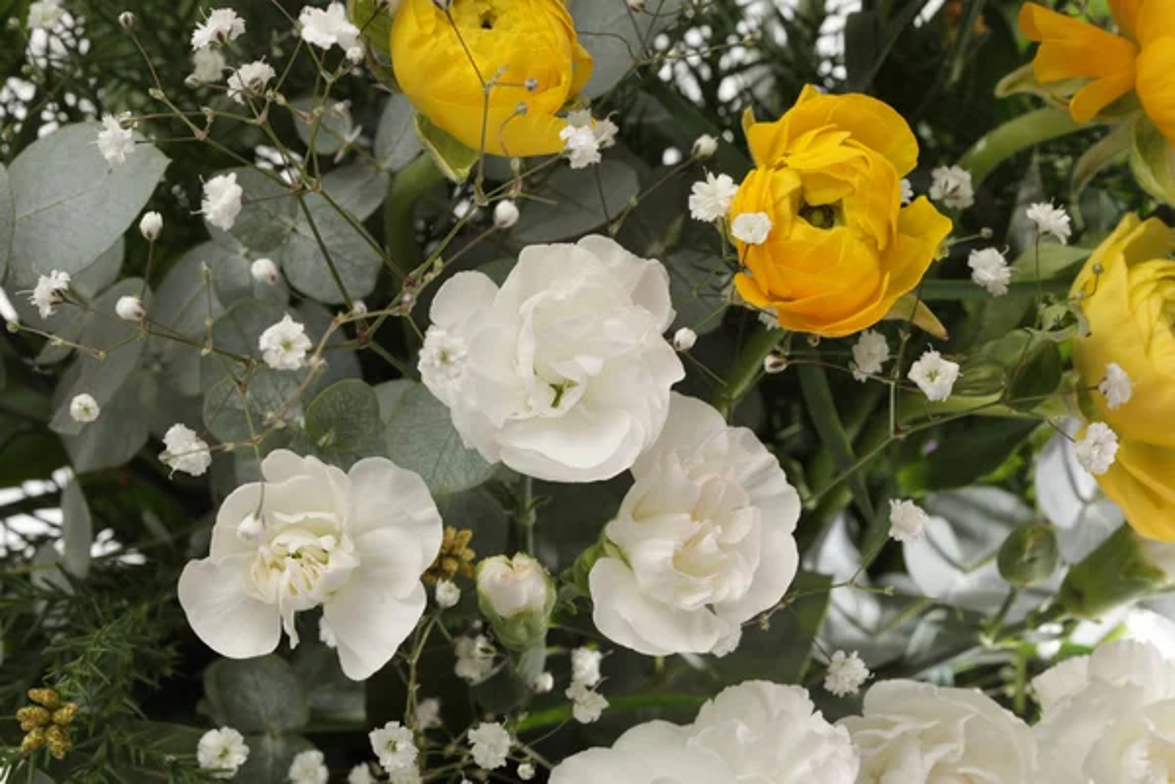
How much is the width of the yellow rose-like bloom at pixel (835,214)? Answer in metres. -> Approximately 0.045 m.
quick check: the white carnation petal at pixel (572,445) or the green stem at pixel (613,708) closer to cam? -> It's the white carnation petal.
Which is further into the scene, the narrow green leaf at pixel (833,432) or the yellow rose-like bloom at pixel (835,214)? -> It would be the narrow green leaf.
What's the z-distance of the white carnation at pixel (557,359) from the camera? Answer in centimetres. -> I'd say 41.4 cm.
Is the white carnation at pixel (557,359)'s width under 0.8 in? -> no
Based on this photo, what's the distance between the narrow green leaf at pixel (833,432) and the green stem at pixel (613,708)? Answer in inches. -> Best guess: 3.4 in.
